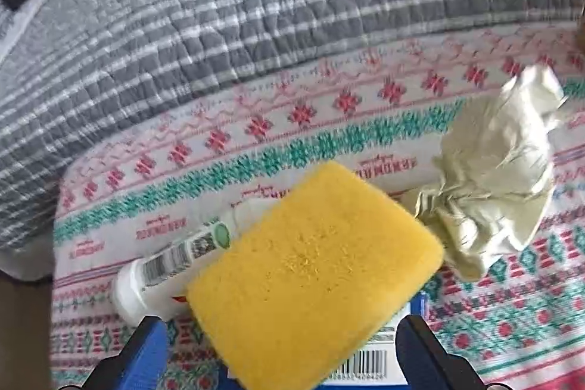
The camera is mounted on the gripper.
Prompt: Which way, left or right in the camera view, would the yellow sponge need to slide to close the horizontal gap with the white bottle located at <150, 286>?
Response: left

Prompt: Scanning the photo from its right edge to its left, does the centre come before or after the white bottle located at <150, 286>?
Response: before

